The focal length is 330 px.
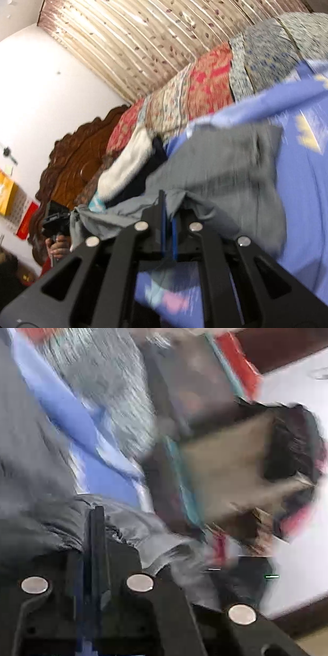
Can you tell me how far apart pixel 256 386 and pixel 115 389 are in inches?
38.10

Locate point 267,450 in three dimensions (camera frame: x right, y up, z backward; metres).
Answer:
(0.420, 0.151, -1.261)

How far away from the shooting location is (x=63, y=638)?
69 millimetres

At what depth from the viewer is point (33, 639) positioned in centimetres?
6.7

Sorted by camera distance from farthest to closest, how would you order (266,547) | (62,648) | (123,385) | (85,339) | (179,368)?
(179,368), (266,547), (123,385), (85,339), (62,648)

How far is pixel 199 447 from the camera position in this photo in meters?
1.35

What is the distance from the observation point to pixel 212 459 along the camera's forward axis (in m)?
1.31

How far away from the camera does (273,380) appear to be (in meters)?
2.54

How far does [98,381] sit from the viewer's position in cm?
79.9

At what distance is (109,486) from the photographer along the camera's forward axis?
2.767 feet

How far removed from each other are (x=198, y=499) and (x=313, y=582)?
1372 millimetres

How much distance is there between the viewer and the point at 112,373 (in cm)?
83.2

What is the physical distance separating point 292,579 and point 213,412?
1362mm

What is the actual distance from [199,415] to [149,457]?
0.33 meters

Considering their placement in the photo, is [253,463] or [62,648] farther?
[253,463]

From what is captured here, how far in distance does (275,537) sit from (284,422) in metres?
0.44

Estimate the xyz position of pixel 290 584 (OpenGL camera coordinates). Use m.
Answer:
(0.903, -0.659, -2.114)

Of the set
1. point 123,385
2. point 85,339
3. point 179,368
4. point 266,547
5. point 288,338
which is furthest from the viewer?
point 288,338

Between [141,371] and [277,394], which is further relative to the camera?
[277,394]

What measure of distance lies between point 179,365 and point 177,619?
1.69m

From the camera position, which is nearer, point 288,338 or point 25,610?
point 25,610

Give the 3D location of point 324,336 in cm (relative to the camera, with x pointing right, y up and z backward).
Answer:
(147.4, 122.8, -236.3)

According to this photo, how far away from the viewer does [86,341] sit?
69.3 cm
